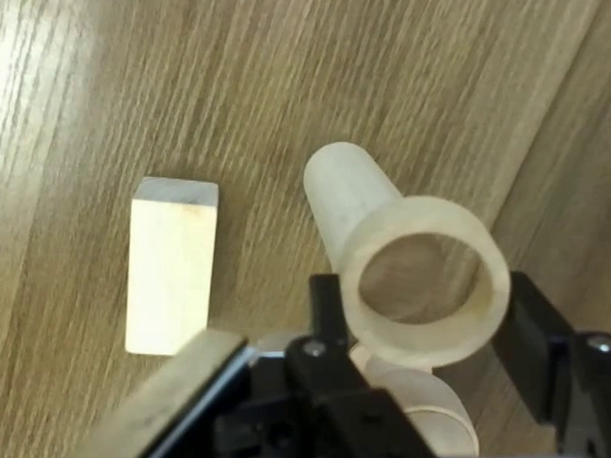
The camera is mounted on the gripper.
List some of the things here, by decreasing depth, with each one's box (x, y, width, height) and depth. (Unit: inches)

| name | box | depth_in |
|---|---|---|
| rectangular wooden block | [125, 177, 93, 178] | 8.9 |
| wooden cylinder | [304, 142, 206, 226] | 8.8 |
| wooden cylinder | [304, 142, 141, 182] | 8.3 |

